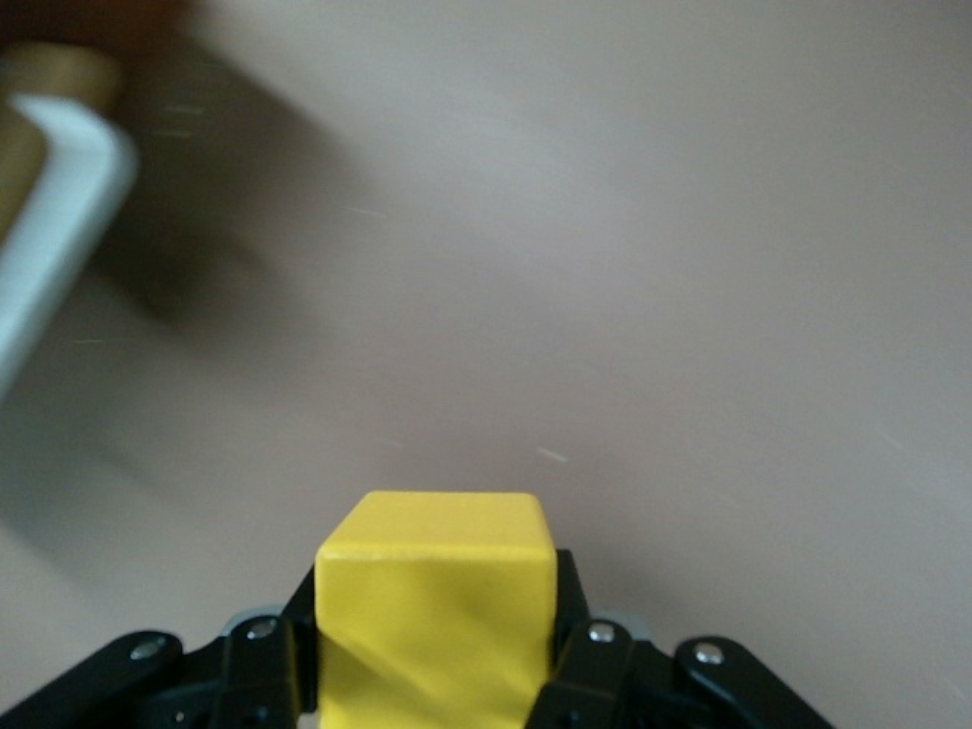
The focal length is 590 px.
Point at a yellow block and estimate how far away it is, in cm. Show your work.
Pixel: (436, 583)
Opposite edges: (316, 610), (553, 610)
Apparent span = 553 - 316 = 237 px
Real span ≈ 4.8 cm
Distance = focal length * real span / apparent span = 590 * 4.8 / 237 = 11.9 cm
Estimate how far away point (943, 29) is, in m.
0.324
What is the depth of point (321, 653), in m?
0.122
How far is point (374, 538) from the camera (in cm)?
12.5
